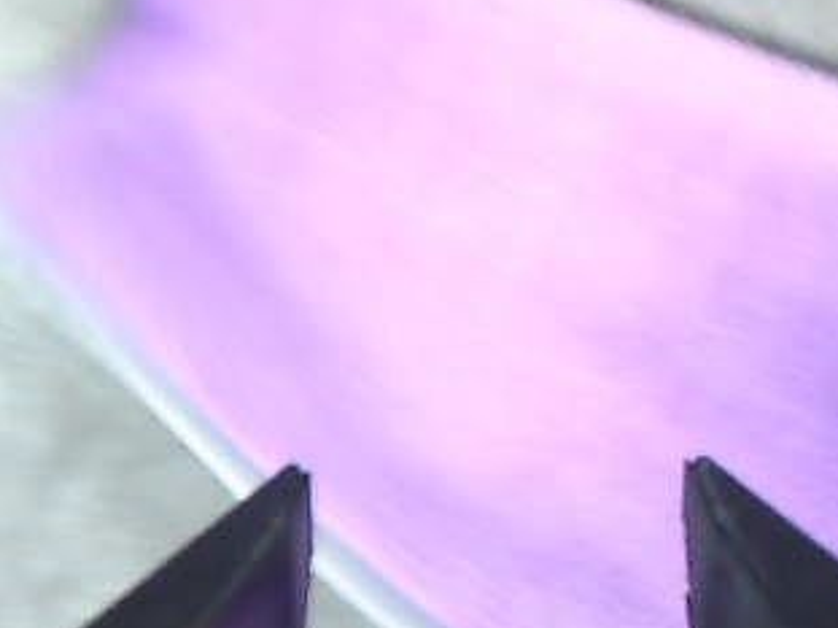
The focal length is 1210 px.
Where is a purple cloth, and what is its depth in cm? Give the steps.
Position in the image: (472, 235)
Edges: (326, 547), (648, 5)
Span in the image = sqrt((648 - 326)^2 + (547 - 5)^2) = 630 px
True span: about 12.6 cm
Distance = focal length * true span / span in the image = 1210 * 12.6 / 630 = 24.2 cm
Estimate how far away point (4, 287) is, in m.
0.33
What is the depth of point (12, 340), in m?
0.32
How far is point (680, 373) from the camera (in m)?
0.22
